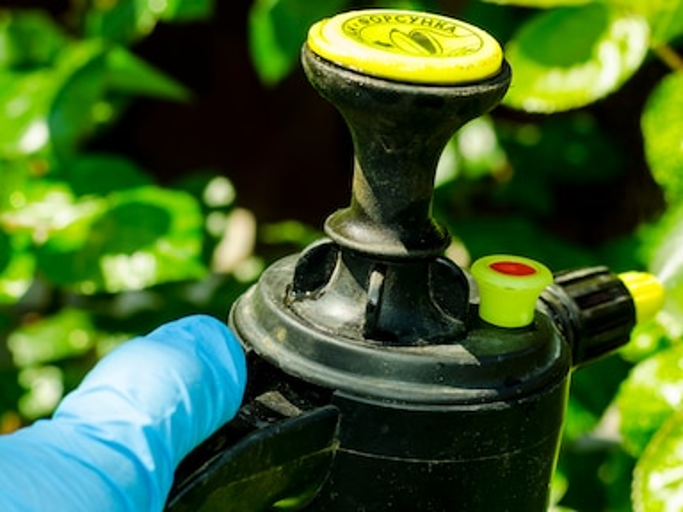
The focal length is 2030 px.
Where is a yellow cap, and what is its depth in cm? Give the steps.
Position in the image: (408, 47)
Endpoints: (310, 34), (502, 57)
Span in the image = √((502 - 310)² + (57 - 34)²) = 193 px
True span ≈ 4.2 cm
Distance from the camera = focal length · true span / span in the image = 2030 · 4.2 / 193 = 44.2 cm
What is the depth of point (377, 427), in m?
0.445
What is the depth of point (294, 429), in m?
0.436
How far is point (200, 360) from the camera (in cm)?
44.7
